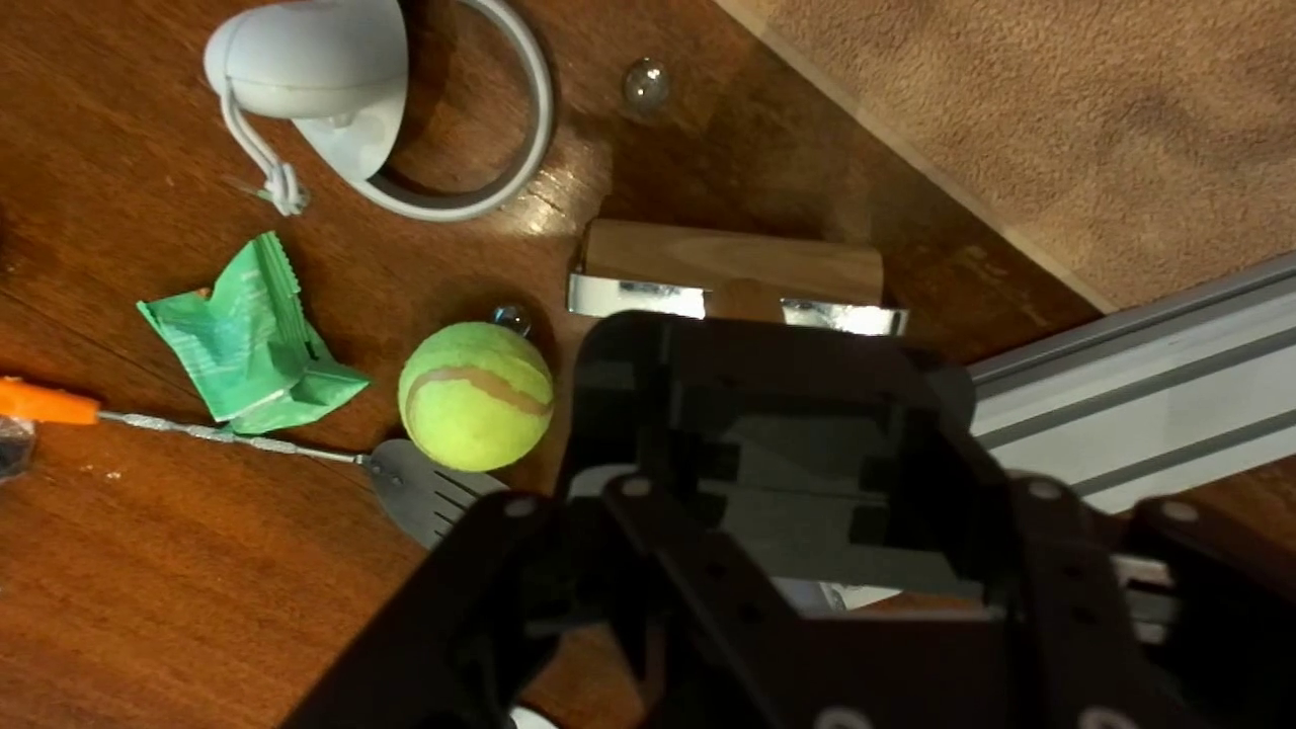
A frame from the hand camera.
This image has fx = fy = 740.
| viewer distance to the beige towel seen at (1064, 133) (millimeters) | 324 |
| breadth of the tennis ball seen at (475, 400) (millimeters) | 62 |
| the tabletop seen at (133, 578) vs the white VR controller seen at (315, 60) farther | tabletop |
